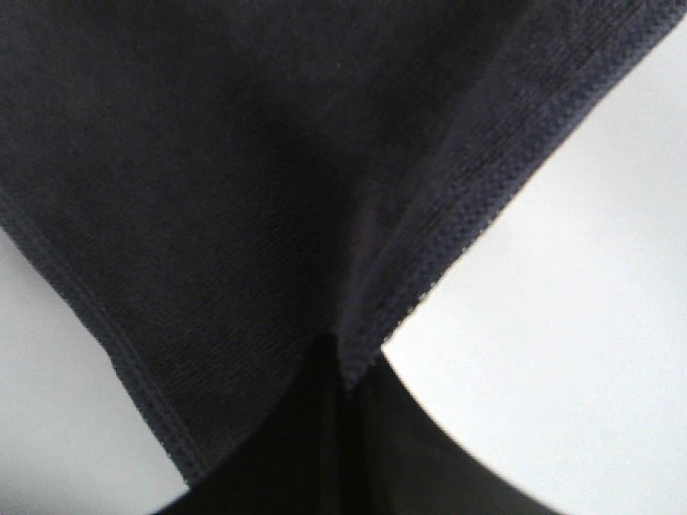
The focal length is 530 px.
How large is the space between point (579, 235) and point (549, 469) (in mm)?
105

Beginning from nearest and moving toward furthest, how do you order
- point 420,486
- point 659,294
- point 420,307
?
point 420,486
point 420,307
point 659,294

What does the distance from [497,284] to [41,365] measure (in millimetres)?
169

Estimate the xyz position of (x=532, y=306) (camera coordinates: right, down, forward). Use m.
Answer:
(0.079, 0.030, 0.219)

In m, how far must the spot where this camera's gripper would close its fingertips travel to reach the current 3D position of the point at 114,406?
0.108

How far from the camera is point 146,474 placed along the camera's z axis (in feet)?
0.638

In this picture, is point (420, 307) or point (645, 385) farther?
point (645, 385)

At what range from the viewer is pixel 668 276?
0.231 meters

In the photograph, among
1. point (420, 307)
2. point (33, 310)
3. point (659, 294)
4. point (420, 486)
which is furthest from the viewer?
point (659, 294)

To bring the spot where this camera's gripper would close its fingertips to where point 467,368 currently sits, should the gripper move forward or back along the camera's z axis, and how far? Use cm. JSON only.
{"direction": "forward", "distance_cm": 9.7}

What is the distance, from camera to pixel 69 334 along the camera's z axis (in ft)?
0.590

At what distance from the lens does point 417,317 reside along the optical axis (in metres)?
0.208

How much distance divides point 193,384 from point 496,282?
5.26 inches

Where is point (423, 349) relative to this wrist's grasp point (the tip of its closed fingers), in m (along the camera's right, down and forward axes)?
(0.033, 0.014, 0.091)

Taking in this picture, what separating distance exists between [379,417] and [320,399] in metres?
0.011

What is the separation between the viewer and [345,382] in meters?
0.095

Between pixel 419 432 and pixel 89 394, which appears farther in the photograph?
pixel 89 394

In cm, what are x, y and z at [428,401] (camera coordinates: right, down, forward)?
(3.6, 6.8, 21.6)

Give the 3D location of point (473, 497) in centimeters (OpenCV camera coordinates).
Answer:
(1.5, 3.0, 6.2)

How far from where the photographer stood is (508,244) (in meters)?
0.211

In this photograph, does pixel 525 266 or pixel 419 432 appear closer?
pixel 419 432

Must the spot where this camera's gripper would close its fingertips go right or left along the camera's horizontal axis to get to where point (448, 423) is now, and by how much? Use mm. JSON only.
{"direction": "right", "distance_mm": 44}

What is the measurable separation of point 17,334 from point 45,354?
11mm

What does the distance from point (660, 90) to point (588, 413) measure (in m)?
0.139

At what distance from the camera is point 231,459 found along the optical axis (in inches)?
2.82

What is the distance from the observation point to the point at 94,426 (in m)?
0.187

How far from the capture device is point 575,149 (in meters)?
0.211
